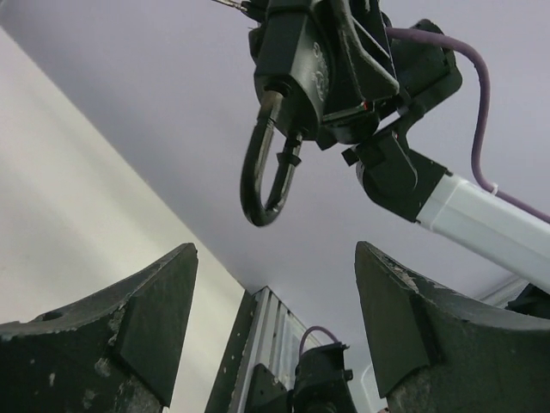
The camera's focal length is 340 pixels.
**i need the depth for the point at (440,58)
A. 25.2 centimeters B. 53.5 centimeters C. 11.8 centimeters**
A.

**What's the 3D distance the point at (470,92) to the point at (527,211)?
A. 33.2 centimeters B. 20.3 centimeters**
A.

**Which of the point at (367,21) and the point at (527,211) is the camera farther from?
A. the point at (367,21) B. the point at (527,211)**
B.

**Please tell me the depth of the point at (186,385) as seen from the camera.
A. 38.2 centimeters B. 55.0 centimeters**
A.

**Calculate the distance from the point at (440,58) to the point at (172,318).
A. 40.5 centimeters B. 25.8 centimeters**
B.

**How far into the scene is the point at (172,318), counting from the camera?
A. 11.4 centimeters B. 19.0 centimeters**
A.

**Along the viewing direction, how far away is the point at (470,92)?
A. 32.9 centimeters B. 98.8 centimeters C. 57.0 centimeters**
C.

